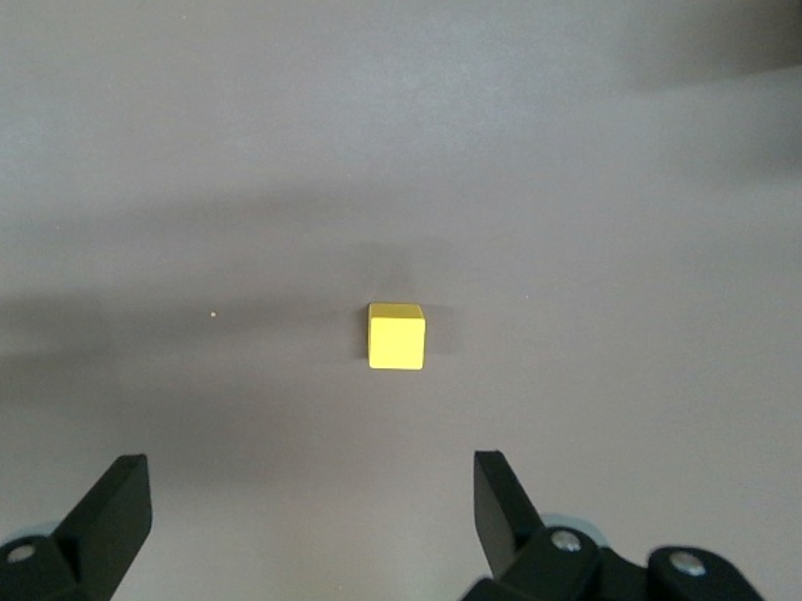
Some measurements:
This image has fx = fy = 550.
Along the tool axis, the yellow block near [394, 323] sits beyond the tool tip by 34.3 cm.
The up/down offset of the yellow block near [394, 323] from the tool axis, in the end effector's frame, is 3.7 cm down.
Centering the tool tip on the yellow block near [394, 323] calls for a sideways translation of 5.6 cm to the right.
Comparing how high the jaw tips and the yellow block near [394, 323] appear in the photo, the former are lower.
